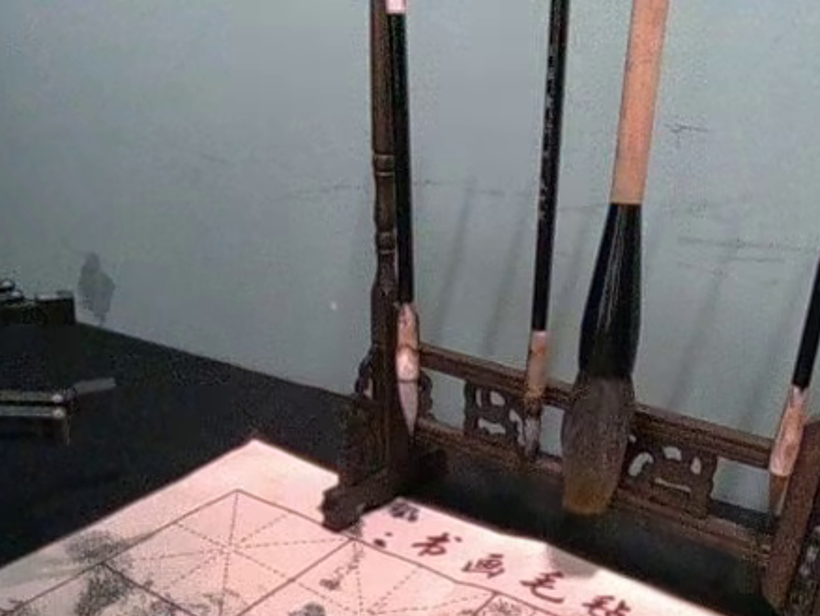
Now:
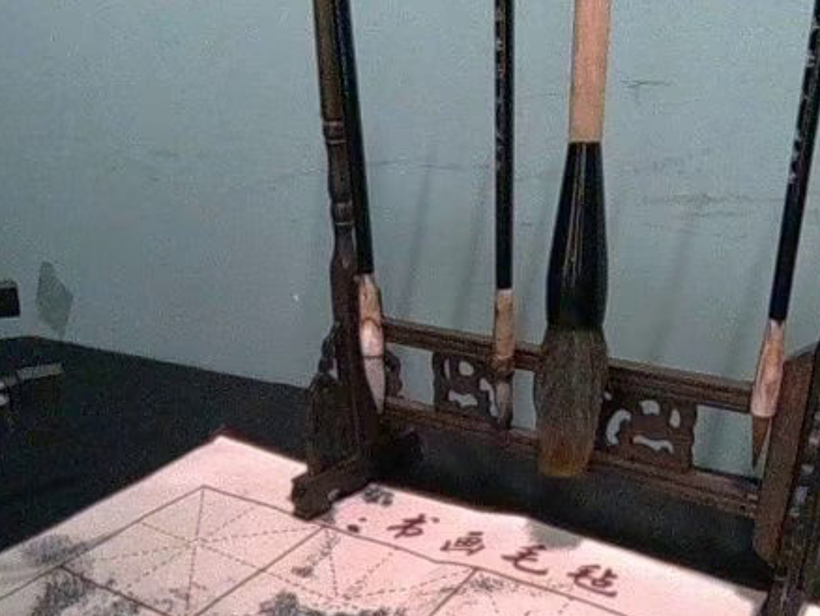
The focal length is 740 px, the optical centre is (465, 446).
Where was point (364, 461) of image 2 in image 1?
[392, 476]
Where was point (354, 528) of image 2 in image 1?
[380, 543]
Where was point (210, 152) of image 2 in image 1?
[257, 159]
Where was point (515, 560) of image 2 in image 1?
[533, 586]
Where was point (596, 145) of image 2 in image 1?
[637, 206]
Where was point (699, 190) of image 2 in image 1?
[734, 234]
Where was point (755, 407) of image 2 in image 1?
[773, 465]
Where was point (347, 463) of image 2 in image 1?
[376, 477]
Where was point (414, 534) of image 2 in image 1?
[437, 553]
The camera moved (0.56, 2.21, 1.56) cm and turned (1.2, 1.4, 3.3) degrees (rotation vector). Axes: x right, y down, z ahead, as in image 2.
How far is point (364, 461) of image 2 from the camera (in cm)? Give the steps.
In image 1: (392, 476)
Lens distortion: small
With the camera's turn undone = (392, 476) rotated by (-1.2, -1.4, -3.3) degrees = (376, 496)
Parallax in y = 496 - 461 = 35 px
Pixels from centre = 496 - 446 = 50 px
Depth = (focal length × move down - pixels from centre × move ahead) / parallax = (740 × 2.21 - 50 × 1.56) / 35 = (1635.4 - 78) / 35 = 1557.4 / 35 = 44.5 cm
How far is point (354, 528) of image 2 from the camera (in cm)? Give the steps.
In image 1: (380, 543)
Lens distortion: small
With the camera's turn undone = (380, 543) rotated by (-1.2, -1.4, -3.3) degrees = (368, 564)
Parallax in y = 564 - 528 = 36 px
Pixels from centre = 564 - 446 = 118 px
Depth = (focal length × move down - pixels from centre × move ahead) / parallax = (740 × 2.21 - 118 × 1.56) / 36 = (1635.4 - 184.08) / 36 = 1451.32 / 36 = 40.3 cm
